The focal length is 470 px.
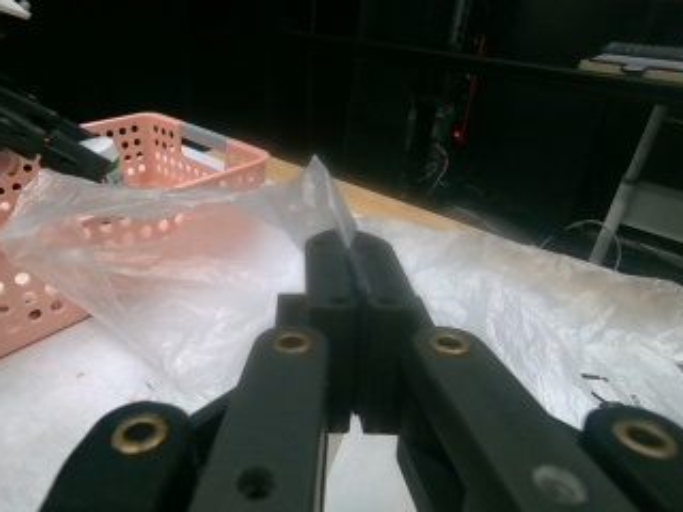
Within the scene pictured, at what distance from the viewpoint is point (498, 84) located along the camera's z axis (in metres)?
1.81

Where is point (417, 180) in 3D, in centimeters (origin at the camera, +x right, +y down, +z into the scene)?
(32.3, -32.8, 203.9)

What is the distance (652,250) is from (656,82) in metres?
0.85

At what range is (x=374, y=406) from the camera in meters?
0.08

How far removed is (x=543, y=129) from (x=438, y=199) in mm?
478

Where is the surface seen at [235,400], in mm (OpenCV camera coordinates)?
(-14, 19, 59)

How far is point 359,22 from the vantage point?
4.863 feet

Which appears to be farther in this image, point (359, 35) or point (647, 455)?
point (359, 35)

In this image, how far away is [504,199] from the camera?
190.6cm

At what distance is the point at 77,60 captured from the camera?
1.07m

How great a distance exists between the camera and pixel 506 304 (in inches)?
14.47

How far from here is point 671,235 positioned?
1503mm

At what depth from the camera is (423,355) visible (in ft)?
0.23

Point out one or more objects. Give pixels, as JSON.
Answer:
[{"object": "clear plastic bag", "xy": [178, 244]}]

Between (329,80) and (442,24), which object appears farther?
(442,24)

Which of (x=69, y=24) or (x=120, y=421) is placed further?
(x=69, y=24)

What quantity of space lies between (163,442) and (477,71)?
1.12 metres

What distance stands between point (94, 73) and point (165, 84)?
0.21 m
